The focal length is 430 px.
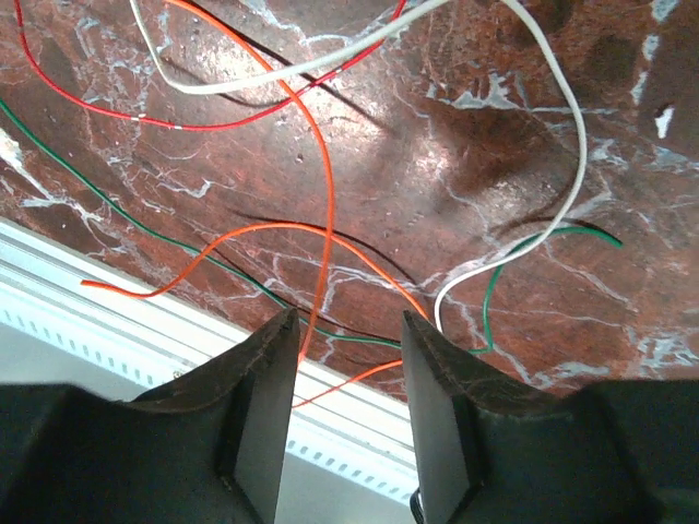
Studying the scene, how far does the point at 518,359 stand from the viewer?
206 mm

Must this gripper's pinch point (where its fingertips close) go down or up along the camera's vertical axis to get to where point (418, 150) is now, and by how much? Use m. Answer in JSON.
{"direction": "up", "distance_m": 0.059}

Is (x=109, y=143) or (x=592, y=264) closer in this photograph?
(x=592, y=264)

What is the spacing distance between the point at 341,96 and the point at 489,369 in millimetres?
104

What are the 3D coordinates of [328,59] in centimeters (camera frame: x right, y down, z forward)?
(-0.8, -6.7, 13.8)

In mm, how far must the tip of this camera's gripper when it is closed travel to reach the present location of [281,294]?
82

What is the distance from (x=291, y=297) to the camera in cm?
22.5

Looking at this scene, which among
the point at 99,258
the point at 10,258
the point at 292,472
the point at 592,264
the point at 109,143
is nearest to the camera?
the point at 592,264

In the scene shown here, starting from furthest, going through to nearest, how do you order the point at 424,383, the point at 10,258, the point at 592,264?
1. the point at 10,258
2. the point at 592,264
3. the point at 424,383

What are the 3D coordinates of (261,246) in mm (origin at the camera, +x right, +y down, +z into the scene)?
(-44, -9, 206)

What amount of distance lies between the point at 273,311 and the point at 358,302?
5.3 cm

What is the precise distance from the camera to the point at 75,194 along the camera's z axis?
22.2 centimetres

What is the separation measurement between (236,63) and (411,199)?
8.0cm

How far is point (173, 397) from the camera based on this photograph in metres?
0.069

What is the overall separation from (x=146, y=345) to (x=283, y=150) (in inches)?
7.94

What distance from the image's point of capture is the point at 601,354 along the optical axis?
188 mm

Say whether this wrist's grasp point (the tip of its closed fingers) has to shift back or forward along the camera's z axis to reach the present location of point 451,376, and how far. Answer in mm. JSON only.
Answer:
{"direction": "back", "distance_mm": 64}

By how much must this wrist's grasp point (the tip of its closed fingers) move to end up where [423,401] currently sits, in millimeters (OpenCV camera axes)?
(22, 13, -52)

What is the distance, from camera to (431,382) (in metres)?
0.086

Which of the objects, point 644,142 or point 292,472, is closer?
point 644,142

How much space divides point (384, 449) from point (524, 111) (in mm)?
244

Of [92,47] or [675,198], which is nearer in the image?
[675,198]

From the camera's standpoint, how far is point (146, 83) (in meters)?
0.166

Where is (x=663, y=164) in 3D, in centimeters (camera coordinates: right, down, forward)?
(9.7, -3.1, 13.2)

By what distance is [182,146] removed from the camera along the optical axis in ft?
0.595

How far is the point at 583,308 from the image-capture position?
175 millimetres

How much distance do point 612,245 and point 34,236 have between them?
306 mm
